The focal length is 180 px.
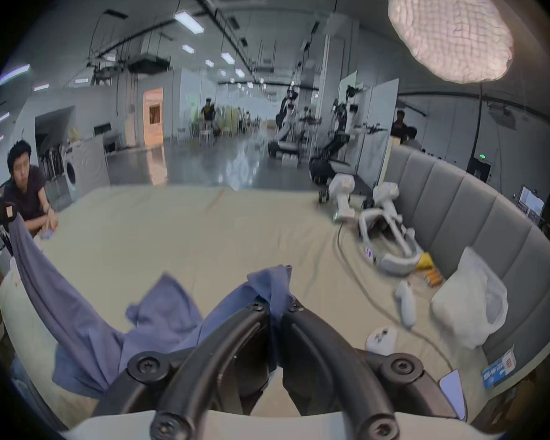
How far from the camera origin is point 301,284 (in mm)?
424

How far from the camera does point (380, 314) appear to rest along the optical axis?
13.45 inches

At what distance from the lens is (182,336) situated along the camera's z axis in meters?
0.271

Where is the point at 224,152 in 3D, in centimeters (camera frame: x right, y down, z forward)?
(-127.0, -170.1, 410.1)

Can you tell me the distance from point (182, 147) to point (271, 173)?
348.7 centimetres

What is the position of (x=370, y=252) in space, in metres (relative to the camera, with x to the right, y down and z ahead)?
(0.326, 0.111, 0.539)

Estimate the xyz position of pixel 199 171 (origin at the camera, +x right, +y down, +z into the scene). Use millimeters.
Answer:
(-1322, -845, 2815)

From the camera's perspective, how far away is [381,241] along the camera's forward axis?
56.8cm

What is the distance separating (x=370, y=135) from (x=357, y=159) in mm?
623

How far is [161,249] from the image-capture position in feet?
1.531

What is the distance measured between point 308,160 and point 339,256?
3459 millimetres

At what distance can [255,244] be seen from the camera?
0.541 meters

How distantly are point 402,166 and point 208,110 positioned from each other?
642.5 centimetres

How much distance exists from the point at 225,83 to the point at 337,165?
19.502 feet

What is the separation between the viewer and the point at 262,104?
5.568m

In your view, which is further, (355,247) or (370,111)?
(370,111)

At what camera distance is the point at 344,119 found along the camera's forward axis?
2018 mm

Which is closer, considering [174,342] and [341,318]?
[174,342]

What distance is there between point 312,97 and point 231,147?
11.989 ft

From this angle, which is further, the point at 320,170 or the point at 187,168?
the point at 187,168

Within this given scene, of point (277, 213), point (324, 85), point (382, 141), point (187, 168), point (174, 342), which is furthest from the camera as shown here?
point (324, 85)

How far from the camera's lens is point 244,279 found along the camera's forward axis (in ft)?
1.388

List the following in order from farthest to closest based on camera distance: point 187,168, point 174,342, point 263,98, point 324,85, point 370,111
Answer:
point 263,98 → point 324,85 → point 187,168 → point 370,111 → point 174,342
